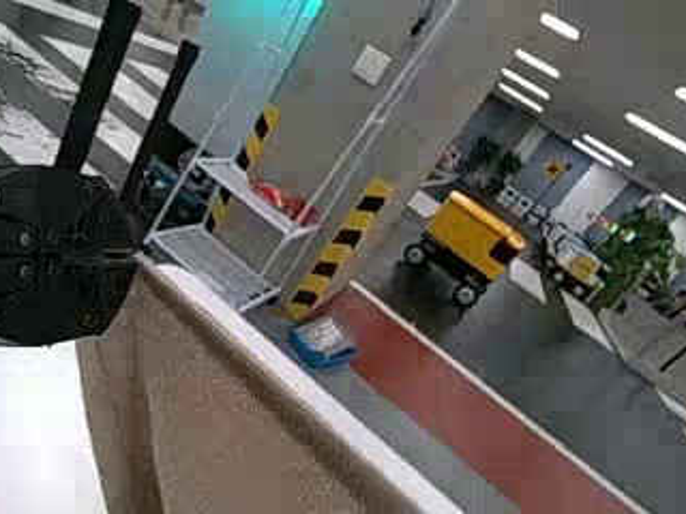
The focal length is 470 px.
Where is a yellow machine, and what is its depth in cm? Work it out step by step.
Pixel: (470, 243)
Edges: (430, 222), (495, 274)
Apparent size = sqrt((495 - 430)**2 + (274 - 222)**2) = 83 px
Physical size ~ 67.1 cm
Distance = focal length * physical size / apparent size = 470 * 67.1 / 83 = 380.0 cm
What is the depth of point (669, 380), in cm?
560.9
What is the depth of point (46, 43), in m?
3.91
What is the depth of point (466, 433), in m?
2.27
